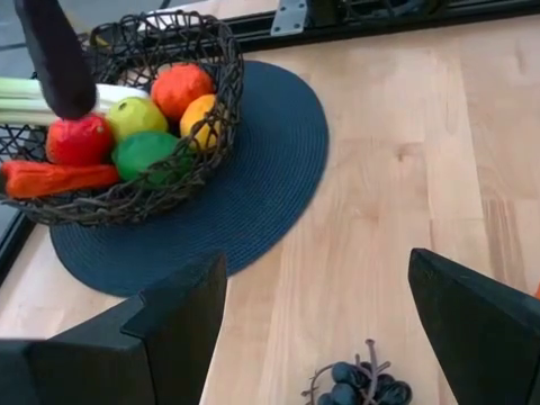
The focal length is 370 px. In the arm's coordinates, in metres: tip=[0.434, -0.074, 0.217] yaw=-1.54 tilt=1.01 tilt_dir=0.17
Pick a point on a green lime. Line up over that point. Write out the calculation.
Green lime: at (146, 154)
Going straight down, the gripper lands at: (354, 387)
Error right in the picture ≈ -0.189 m
Error up in the picture ≈ 0.221 m
Picture right, in the arm's axes = (cos(yaw), sin(yaw)) = (cos(-1.54), sin(-1.54)) = (0.031, -1.000)
Picture up, in the arm's axes = (-sin(yaw), cos(yaw)) = (1.000, 0.031)
Move = error right × picture right + error up × picture up = -0.189 × (0.031, -1.000) + 0.221 × (1.000, 0.031) = (0.215, 0.196) m
New position = tip + move = (0.434, -0.074) + (0.215, 0.196) = (0.649, 0.122) m
Length of the move = √(0.215² + 0.196²) = 0.291 m
Lined up to begin with (within 0.02 m)? 0.291 ≥ 0.02, so no
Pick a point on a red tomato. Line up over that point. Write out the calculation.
Red tomato: at (78, 140)
Going straight down, the gripper lands at: (354, 387)
Error right in the picture ≈ -0.266 m
Error up in the picture ≈ 0.240 m
Picture right, in the arm's axes = (cos(yaw), sin(yaw)) = (cos(-1.54), sin(-1.54)) = (0.031, -1.000)
Picture up, in the arm's axes = (-sin(yaw), cos(yaw)) = (1.000, 0.031)
Move = error right × picture right + error up × picture up = -0.266 × (0.031, -1.000) + 0.240 × (1.000, 0.031) = (0.232, 0.273) m
New position = tip + move = (0.434, -0.074) + (0.232, 0.273) = (0.666, 0.199) m
Length of the move = √(0.232² + 0.273²) = 0.358 m
Lined up to begin with (within 0.02 m)? 0.358 ≥ 0.02, so no
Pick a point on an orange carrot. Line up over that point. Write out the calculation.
Orange carrot: at (59, 178)
Going straight down, the gripper lands at: (354, 387)
Error right in the picture ≈ -0.288 m
Error up in the picture ≈ 0.204 m
Picture right, in the arm's axes = (cos(yaw), sin(yaw)) = (cos(-1.54), sin(-1.54)) = (0.031, -1.000)
Picture up, in the arm's axes = (-sin(yaw), cos(yaw)) = (1.000, 0.031)
Move = error right × picture right + error up × picture up = -0.288 × (0.031, -1.000) + 0.204 × (1.000, 0.031) = (0.195, 0.294) m
New position = tip + move = (0.434, -0.074) + (0.195, 0.294) = (0.629, 0.220) m
Length of the move = √(0.195² + 0.294²) = 0.353 m
Lined up to begin with (within 0.02 m)? 0.353 ≥ 0.02, so no
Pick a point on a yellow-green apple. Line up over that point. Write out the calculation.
Yellow-green apple: at (136, 115)
Going straight down, the gripper lands at: (354, 387)
Error right in the picture ≈ -0.217 m
Error up in the picture ≈ 0.289 m
Picture right, in the arm's axes = (cos(yaw), sin(yaw)) = (cos(-1.54), sin(-1.54)) = (0.031, -1.000)
Picture up, in the arm's axes = (-sin(yaw), cos(yaw)) = (1.000, 0.031)
Move = error right × picture right + error up × picture up = -0.217 × (0.031, -1.000) + 0.289 × (1.000, 0.031) = (0.282, 0.226) m
New position = tip + move = (0.434, -0.074) + (0.282, 0.226) = (0.716, 0.152) m
Length of the move = √(0.282² + 0.226²) = 0.361 m
Lined up to begin with (within 0.02 m)? 0.361 ≥ 0.02, so no
